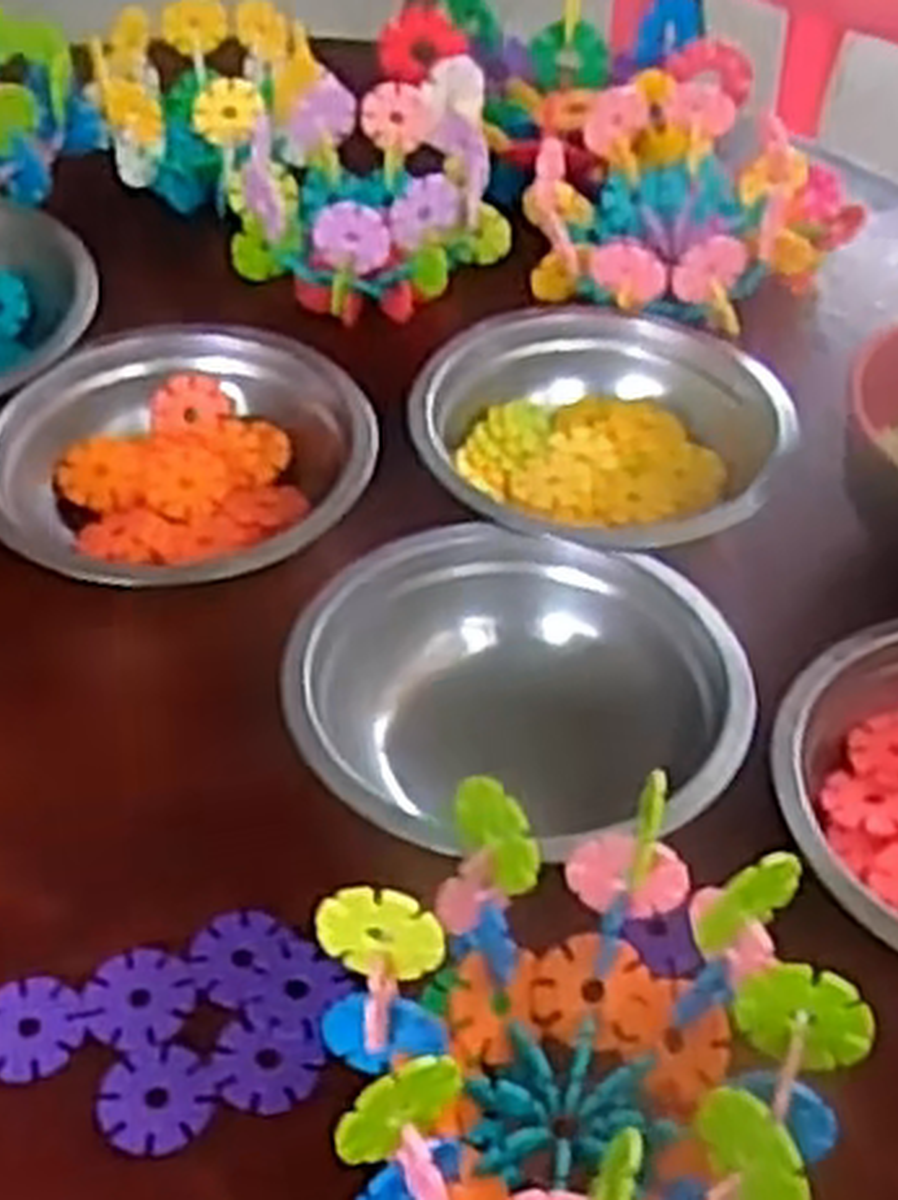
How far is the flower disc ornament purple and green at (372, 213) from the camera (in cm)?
68.1
